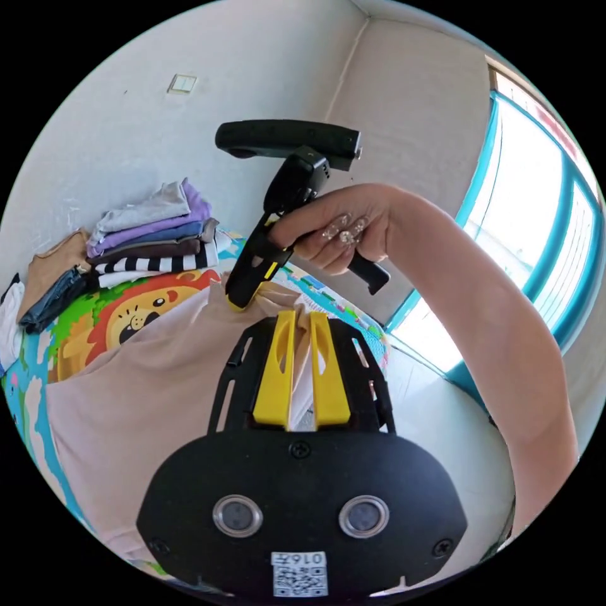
Looking at this photo, what's the depth of point [293, 281], in cm? -> 50.0
